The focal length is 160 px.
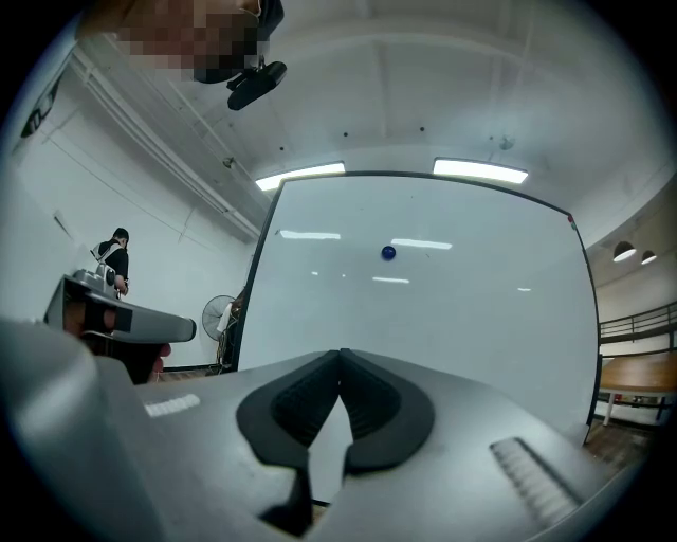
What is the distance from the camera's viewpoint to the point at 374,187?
1.339 feet

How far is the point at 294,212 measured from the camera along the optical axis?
0.42 meters

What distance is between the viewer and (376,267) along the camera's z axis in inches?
13.04

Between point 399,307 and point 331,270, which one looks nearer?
point 399,307

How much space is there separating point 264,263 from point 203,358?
302.8cm

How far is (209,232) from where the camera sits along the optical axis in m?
2.27

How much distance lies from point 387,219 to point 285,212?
281mm

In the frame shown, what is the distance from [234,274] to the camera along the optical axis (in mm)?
2732

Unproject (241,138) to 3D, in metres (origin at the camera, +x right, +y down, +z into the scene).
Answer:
(-1.542, -2.104, 1.876)

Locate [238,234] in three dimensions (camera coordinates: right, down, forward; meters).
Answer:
(-1.982, -0.712, 2.825)

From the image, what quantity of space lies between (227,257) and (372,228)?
309.9 centimetres

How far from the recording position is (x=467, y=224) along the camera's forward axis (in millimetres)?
328

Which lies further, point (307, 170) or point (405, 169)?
point (405, 169)

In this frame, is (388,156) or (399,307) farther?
(388,156)

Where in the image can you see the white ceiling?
(424, 96)

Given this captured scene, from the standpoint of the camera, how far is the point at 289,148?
2.09 m

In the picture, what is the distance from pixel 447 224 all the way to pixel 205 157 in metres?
3.09

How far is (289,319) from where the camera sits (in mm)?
324
